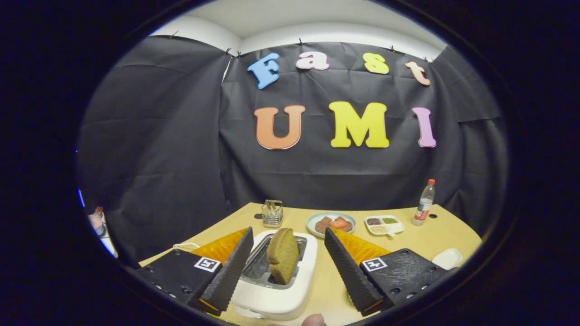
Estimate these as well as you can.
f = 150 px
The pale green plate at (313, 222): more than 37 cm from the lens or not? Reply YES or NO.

YES

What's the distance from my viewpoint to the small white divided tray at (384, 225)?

Around 46.1 cm

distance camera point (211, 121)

Around 77.8 cm

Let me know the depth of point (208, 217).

Around 73.5 cm

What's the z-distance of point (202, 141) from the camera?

Around 73.1 cm

